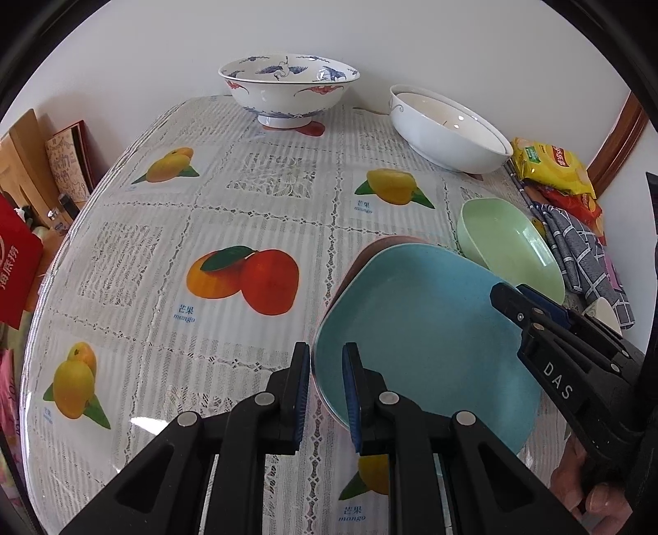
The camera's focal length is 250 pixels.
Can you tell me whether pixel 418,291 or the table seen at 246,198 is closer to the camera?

pixel 418,291

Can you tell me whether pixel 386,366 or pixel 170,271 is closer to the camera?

pixel 386,366

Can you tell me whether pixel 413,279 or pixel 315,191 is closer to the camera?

pixel 413,279

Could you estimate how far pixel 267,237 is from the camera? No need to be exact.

about 19 centimeters

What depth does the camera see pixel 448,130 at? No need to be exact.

about 21 centimeters

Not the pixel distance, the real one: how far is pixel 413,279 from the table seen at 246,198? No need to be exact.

about 16 centimeters

